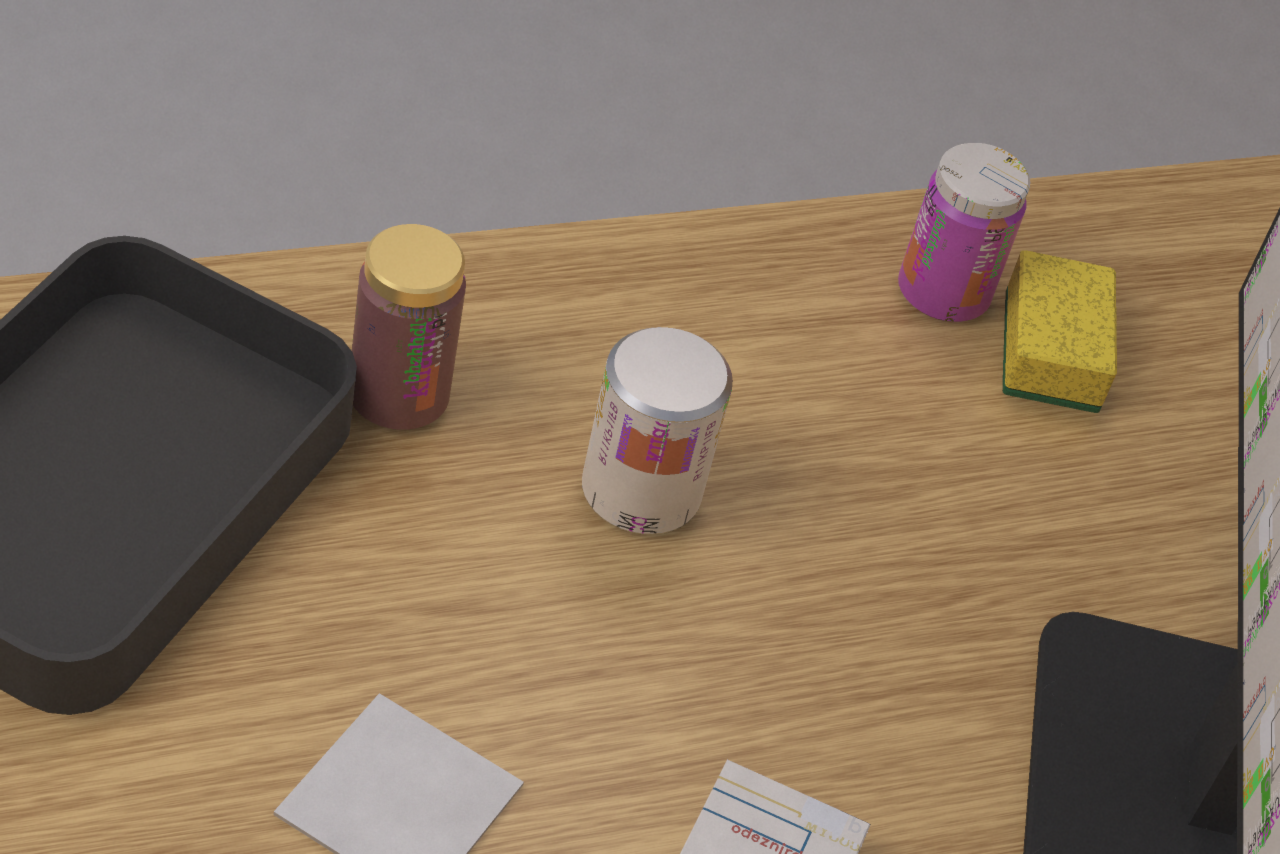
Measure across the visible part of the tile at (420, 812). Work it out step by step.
Actual span ≈ 9.7 cm
Endpoints: (326, 752), (473, 846)
Span in the image = sqrt((473 - 326)^2 + (846 - 752)^2) = 174 px
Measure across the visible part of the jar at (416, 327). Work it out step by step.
Actual span ≈ 6.1 cm
Endpoints: (355, 320), (458, 333)
Span in the image = sqrt((458 - 355)^2 + (333 - 320)^2) = 104 px
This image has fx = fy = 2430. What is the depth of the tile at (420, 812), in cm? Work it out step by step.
Distance = focal length * actual span / span in the image = 2430 * 9.7 / 174 = 135.5 cm
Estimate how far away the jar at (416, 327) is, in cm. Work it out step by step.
Distance = focal length * actual span / span in the image = 2430 * 6.1 / 104 = 142.5 cm
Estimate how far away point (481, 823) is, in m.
1.299
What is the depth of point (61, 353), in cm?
147.5
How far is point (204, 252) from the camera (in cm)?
245.7
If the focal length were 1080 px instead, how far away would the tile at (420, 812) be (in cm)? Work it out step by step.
Distance = focal length * actual span / span in the image = 1080 * 9.7 / 174 = 60.2 cm
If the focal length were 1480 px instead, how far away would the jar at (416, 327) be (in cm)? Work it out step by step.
Distance = focal length * actual span / span in the image = 1480 * 6.1 / 104 = 86.8 cm
